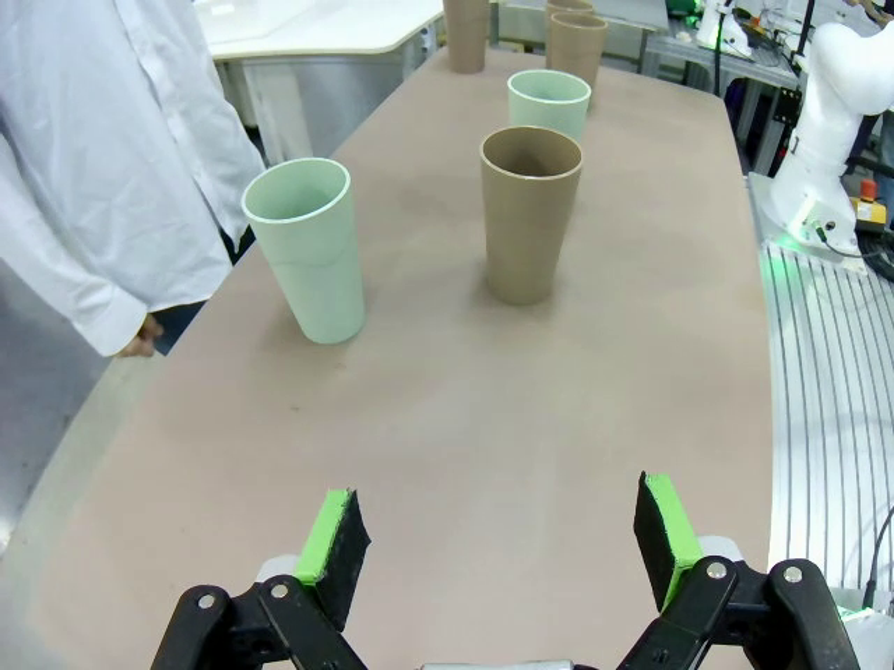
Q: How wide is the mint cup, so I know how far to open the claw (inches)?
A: 3.0 inches
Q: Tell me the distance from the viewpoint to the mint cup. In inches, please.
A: 14.9 inches
